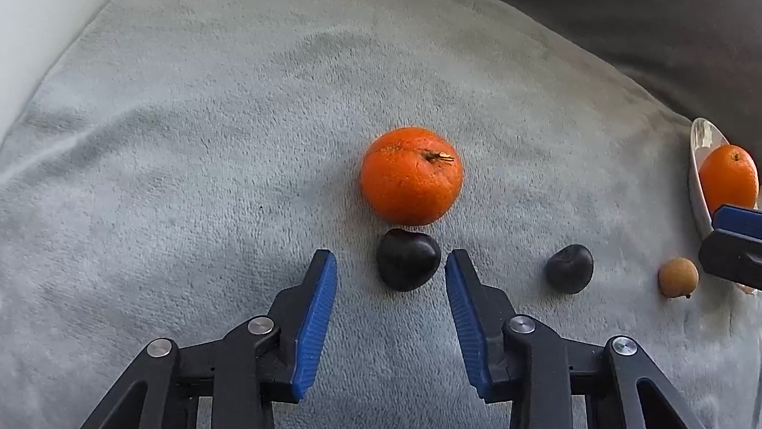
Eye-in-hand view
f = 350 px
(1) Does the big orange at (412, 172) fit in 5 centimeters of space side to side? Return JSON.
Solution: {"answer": true}
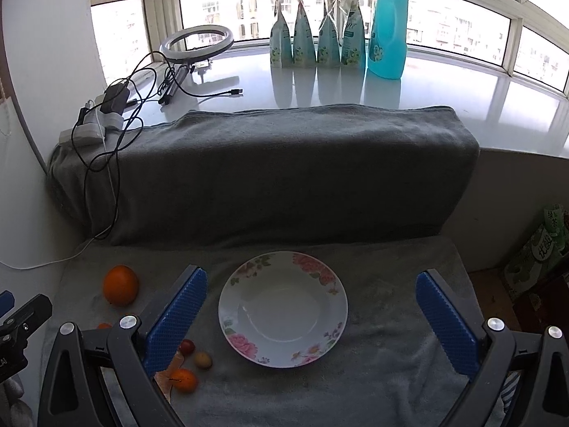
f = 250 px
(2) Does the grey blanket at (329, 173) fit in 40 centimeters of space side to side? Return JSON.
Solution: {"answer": true}
